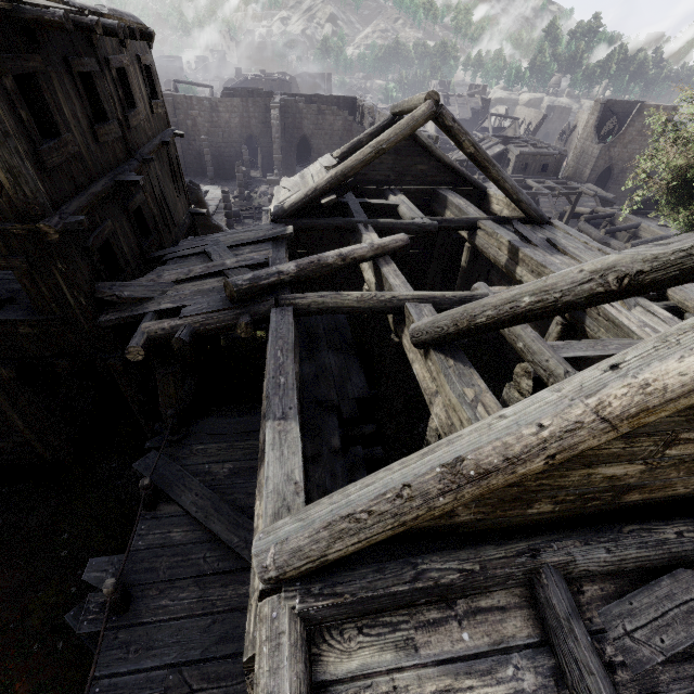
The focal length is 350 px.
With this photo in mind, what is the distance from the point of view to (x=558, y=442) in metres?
2.15

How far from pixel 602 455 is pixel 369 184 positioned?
13936mm

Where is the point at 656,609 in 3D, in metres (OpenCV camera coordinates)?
(2.52, 2.14, 2.82)

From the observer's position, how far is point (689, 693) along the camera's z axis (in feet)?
8.43

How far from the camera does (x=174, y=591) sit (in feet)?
17.4

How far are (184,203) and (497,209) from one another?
493 inches

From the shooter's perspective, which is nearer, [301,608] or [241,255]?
[301,608]

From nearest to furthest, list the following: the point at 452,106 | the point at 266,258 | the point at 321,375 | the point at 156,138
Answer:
the point at 266,258, the point at 321,375, the point at 156,138, the point at 452,106

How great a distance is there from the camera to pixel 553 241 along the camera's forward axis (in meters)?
9.69

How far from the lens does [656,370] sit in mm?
2047

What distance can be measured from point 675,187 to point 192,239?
18919 millimetres

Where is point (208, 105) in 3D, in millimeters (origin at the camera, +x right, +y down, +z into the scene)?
(-12924, -22554, 32438)

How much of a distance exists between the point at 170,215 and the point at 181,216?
1738mm

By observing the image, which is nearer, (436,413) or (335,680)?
(335,680)

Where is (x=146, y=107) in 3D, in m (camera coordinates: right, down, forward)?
(-6.03, -7.21, 10.46)

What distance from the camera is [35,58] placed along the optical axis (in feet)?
18.6

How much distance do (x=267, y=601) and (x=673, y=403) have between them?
302cm

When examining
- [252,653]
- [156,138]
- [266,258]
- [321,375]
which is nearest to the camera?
[252,653]

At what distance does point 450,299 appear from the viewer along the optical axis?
22.2 feet

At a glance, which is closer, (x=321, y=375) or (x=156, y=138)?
(x=321, y=375)

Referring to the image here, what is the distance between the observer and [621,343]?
582 centimetres

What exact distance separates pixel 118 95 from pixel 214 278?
5814 mm

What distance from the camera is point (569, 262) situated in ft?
28.9
